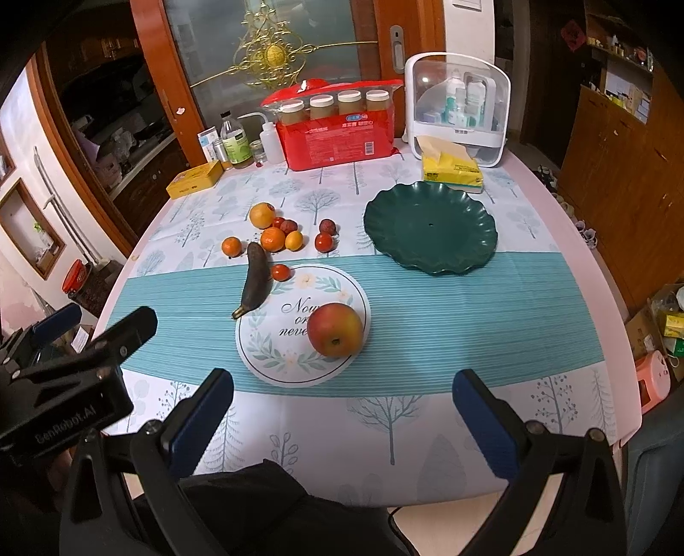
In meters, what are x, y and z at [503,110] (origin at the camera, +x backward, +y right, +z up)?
(-0.417, 0.382, 0.439)

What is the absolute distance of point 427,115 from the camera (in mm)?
502

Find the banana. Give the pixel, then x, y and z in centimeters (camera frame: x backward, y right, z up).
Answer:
[256, 278], at (-40.0, -13.8, 2.5)

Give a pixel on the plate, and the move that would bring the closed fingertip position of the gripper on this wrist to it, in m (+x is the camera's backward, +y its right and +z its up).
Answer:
(429, 226), offset (-0.313, 0.155, 0.159)

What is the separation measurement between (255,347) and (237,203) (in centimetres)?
40.3

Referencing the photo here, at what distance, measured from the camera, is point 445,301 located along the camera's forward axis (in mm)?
361

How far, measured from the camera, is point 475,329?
32.8 cm

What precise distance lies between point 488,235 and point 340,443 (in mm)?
397

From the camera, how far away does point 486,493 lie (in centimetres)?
20.3

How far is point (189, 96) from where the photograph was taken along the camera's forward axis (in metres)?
0.551

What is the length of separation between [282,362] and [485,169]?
0.657 m

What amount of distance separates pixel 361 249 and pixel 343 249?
0.101ft

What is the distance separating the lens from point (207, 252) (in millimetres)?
496

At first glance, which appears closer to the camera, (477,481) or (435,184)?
(477,481)

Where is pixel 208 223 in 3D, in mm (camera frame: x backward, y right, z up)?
(-559, -326, 171)

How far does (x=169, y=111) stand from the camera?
58.5 cm

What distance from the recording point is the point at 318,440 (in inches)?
10.83

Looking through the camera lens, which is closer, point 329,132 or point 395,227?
point 395,227

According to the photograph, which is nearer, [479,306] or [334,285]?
[479,306]
